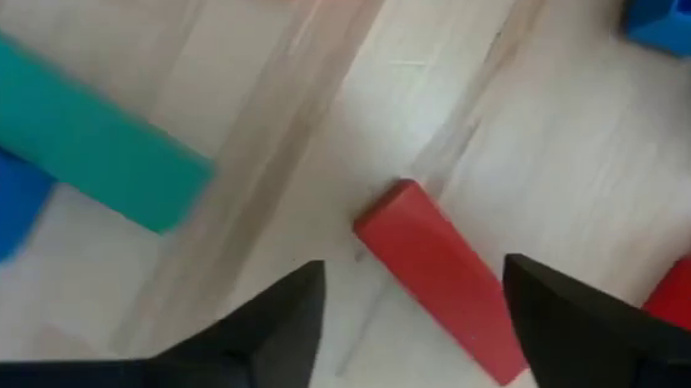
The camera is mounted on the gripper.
### Counting sideways only, which of the green bar located at (x=86, y=134) or the red bar located at (x=441, y=280) sits farther from the right side of the frame?
The green bar

### Claim one: the green bar located at (x=86, y=134) sits left of the red bar located at (x=441, y=280). Claim two: the green bar located at (x=86, y=134) sits right of the red bar located at (x=441, y=280). Which claim is true, the first claim or the second claim?
The first claim

